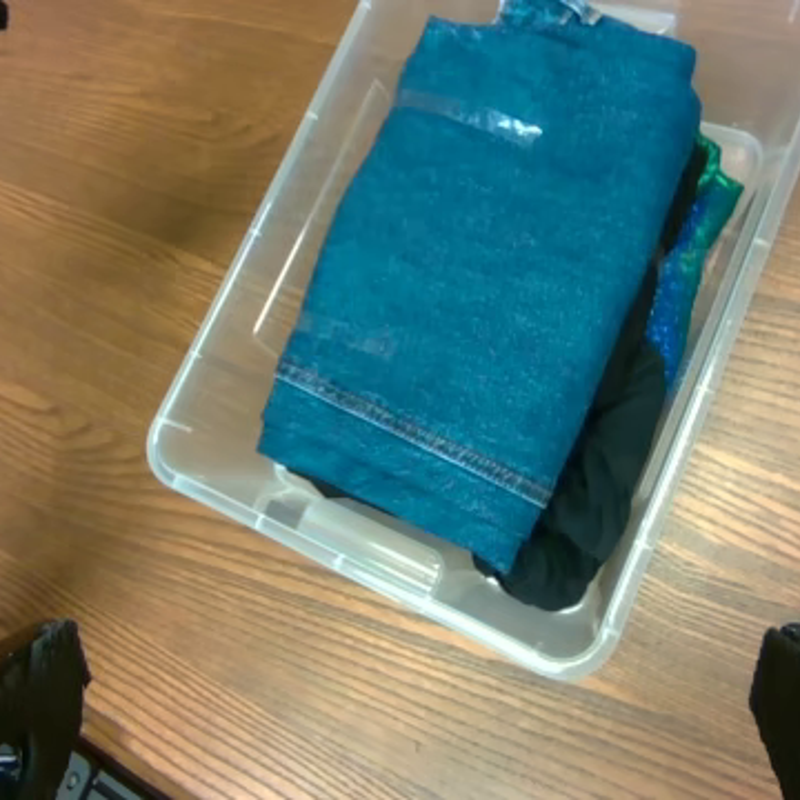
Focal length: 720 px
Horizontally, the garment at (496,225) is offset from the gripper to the right.
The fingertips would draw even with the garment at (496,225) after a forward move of 32.7 centimeters.
